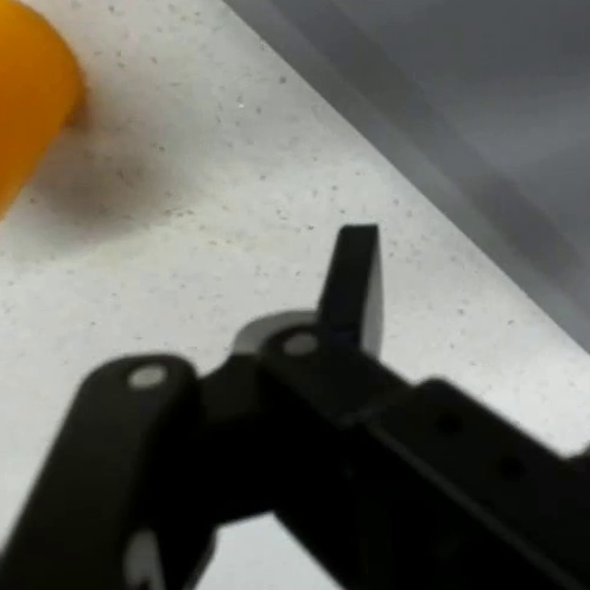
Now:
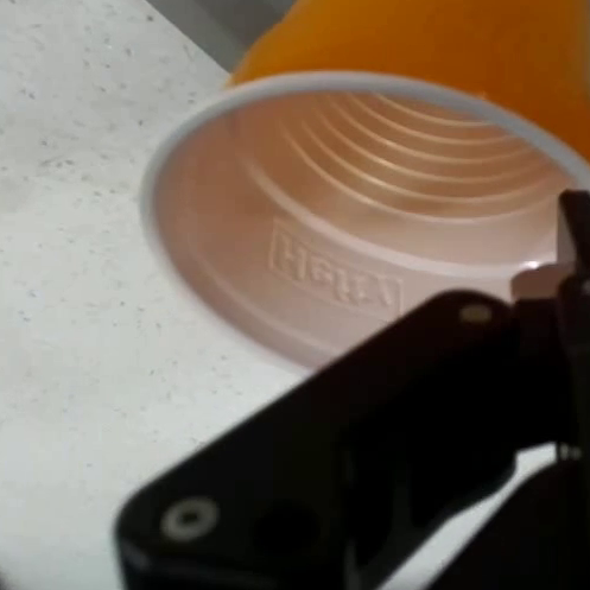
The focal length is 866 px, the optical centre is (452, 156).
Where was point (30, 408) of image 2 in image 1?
hidden
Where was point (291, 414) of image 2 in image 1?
on the gripper
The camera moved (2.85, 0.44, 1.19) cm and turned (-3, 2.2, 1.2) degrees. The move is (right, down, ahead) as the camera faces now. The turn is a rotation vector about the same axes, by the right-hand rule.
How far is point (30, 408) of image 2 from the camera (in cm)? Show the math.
Same point in image 1: hidden, so can't triangulate
Depth ≈ 44.7 cm
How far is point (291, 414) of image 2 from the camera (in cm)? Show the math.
Same point in image 1: it moves with the camera, so can't triangulate
Depth ≈ 9.9 cm
